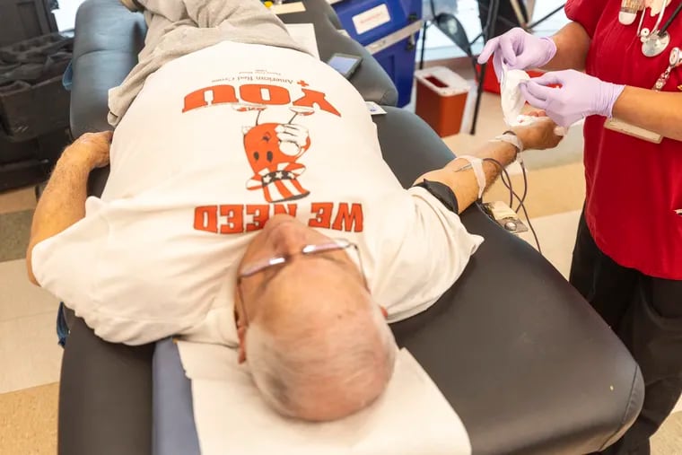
[INFO] the purple latex glove near (571, 96) grip opening (centimetres): 9
[INFO] depth of the purple latex glove near (571, 96) (centimetres): 140
[INFO] the white medical tape on arm near (476, 171) observed depth (centimetres): 155
[INFO] physical length of the id badge near (633, 130) (centimetres): 9
